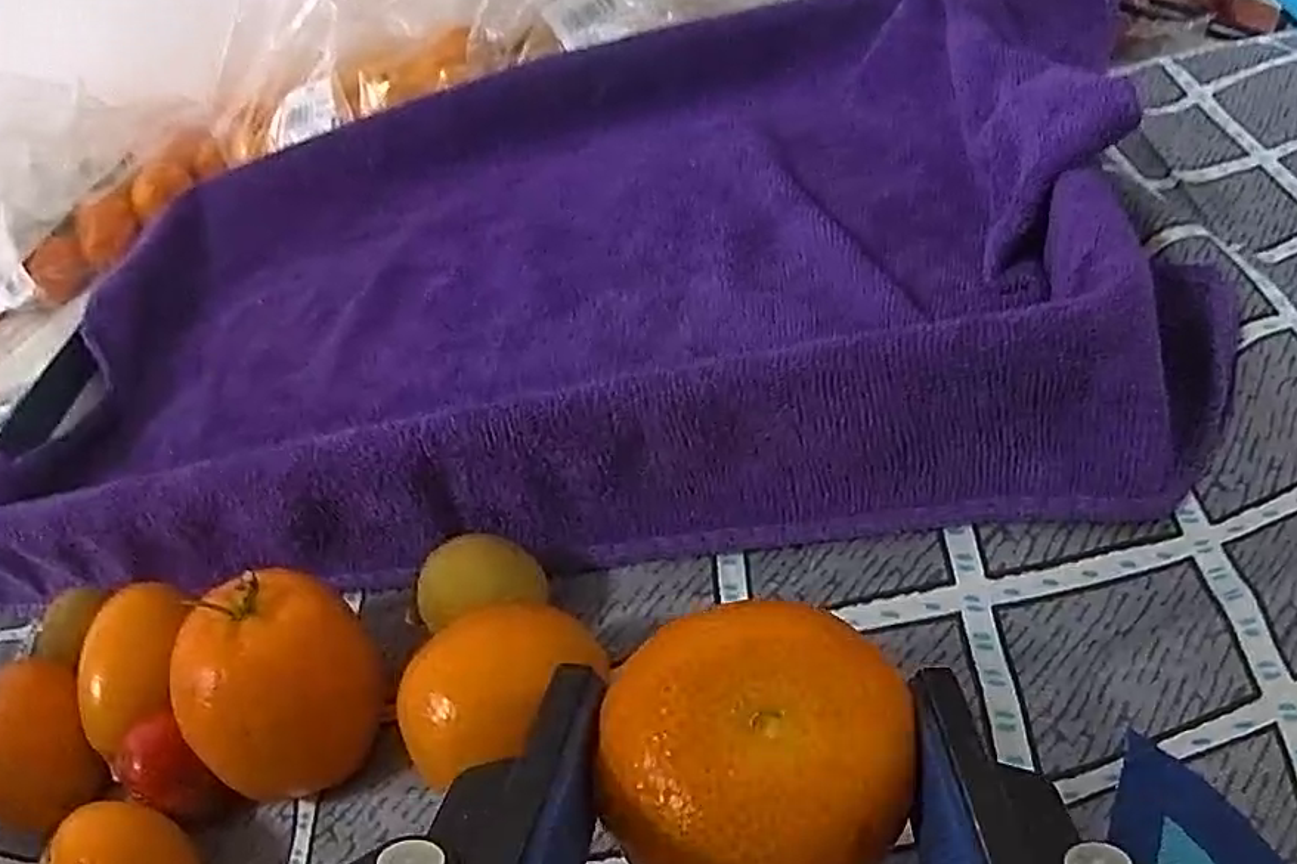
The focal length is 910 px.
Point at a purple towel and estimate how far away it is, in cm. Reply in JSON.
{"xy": [798, 271], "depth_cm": 21.6}
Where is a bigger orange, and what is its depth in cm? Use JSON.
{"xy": [757, 731], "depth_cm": 9.8}
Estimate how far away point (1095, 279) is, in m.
0.148
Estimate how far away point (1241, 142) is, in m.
0.223
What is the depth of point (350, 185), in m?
0.320
